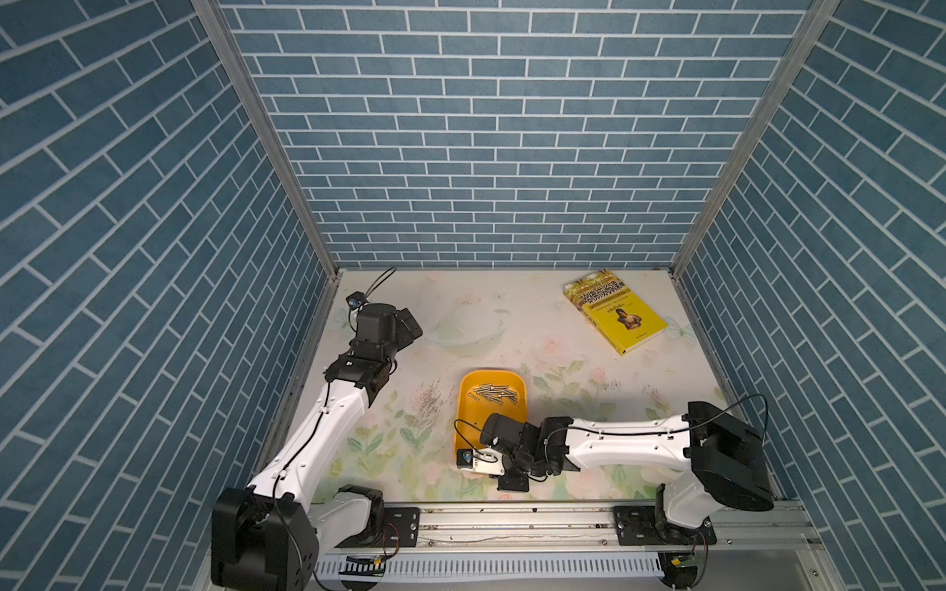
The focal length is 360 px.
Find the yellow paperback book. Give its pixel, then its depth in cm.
(628, 323), 105.4 cm
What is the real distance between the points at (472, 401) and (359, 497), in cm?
35.4
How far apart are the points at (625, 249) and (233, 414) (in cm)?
117.9
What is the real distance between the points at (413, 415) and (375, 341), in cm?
37.0
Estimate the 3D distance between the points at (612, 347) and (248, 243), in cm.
96.8
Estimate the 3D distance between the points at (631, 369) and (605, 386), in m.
0.10
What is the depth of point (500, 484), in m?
0.68
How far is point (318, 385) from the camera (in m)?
0.95
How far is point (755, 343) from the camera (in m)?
0.91
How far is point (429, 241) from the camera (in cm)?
117.8
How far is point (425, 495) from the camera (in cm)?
79.7
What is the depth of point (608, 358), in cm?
101.9
